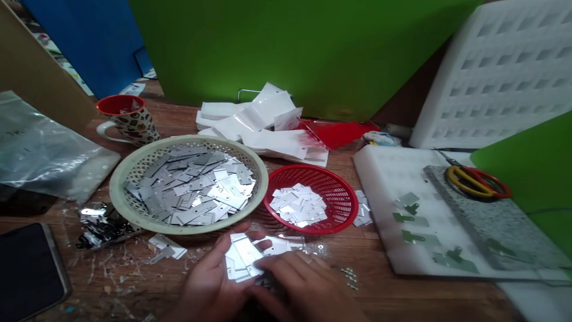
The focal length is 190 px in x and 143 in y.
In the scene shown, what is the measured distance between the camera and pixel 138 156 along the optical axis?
284 millimetres

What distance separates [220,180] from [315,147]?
0.811 feet

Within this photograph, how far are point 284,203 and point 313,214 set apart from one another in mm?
60

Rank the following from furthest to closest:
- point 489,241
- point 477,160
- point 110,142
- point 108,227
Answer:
point 477,160, point 110,142, point 489,241, point 108,227

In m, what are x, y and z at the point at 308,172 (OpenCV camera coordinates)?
(0.043, 0.033, 0.391)

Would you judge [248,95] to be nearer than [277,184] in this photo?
No

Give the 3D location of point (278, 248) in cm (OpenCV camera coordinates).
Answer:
(-1.2, 19.8, 30.5)

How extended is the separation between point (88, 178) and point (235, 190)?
0.273 metres

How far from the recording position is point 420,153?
1.673 ft

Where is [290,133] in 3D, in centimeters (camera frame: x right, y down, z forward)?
(0.9, -8.4, 47.6)

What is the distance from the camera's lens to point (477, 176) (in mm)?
436

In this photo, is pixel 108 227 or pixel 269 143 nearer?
pixel 108 227

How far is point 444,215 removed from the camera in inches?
14.91

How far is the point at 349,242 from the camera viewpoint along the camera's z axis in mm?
349

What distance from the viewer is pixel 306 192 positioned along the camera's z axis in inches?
15.61

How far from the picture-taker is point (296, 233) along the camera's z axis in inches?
13.29

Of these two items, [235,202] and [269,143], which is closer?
[235,202]

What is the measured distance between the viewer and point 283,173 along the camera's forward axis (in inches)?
14.84

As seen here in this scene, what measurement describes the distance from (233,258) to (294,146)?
0.313 m

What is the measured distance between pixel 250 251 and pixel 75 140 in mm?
394

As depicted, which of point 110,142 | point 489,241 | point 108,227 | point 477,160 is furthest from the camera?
point 477,160

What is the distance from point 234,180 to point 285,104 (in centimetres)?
31.2

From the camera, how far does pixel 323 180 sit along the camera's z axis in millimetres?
398
